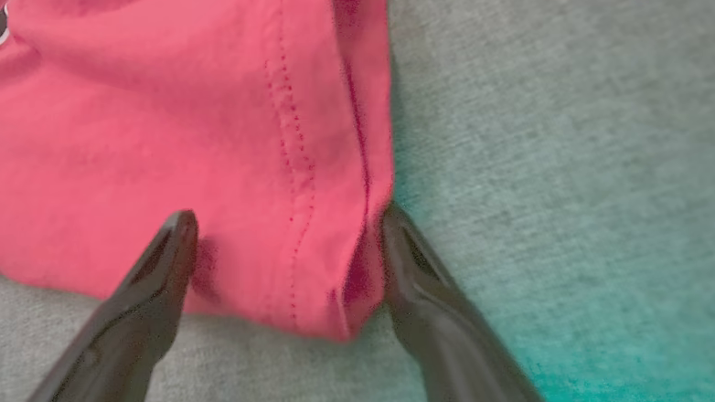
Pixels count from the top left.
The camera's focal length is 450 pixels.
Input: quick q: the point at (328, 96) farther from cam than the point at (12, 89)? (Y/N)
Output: N
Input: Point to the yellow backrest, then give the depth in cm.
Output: can't see any yellow backrest
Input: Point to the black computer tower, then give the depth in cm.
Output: not in frame
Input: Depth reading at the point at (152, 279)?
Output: approx. 8.3 cm
